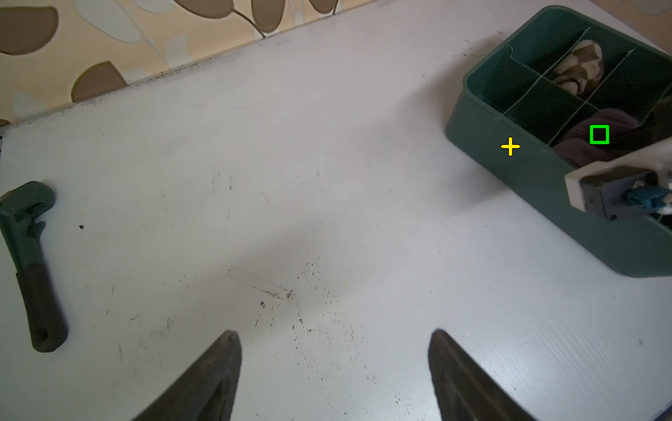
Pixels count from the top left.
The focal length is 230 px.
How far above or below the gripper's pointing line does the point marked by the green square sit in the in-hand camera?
Up by 41 mm.
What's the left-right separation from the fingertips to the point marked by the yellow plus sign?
Right by 217 mm.
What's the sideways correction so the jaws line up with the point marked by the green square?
Right by 305 mm.
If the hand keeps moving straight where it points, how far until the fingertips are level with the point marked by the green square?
209 mm.
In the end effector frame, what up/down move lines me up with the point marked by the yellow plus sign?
Up by 25 mm.
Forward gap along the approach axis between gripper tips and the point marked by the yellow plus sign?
226 mm.
